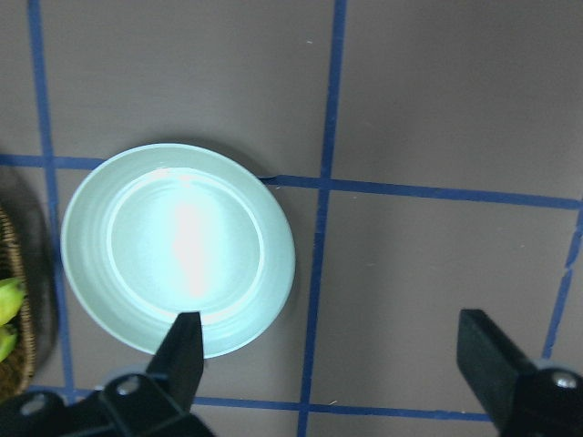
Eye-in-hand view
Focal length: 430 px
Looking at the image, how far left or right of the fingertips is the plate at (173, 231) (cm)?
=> I'd say 12.7 cm to the left.
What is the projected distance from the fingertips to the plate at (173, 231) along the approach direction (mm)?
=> 214 mm.
